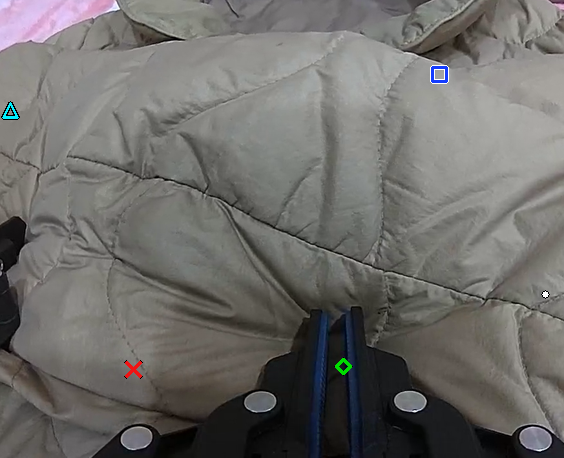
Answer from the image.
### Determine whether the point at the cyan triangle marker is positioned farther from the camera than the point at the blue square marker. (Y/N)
Y

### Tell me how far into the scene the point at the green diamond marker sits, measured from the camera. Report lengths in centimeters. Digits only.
9.5

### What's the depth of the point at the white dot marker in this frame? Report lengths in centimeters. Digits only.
9.2

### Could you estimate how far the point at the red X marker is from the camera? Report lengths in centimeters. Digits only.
10.2

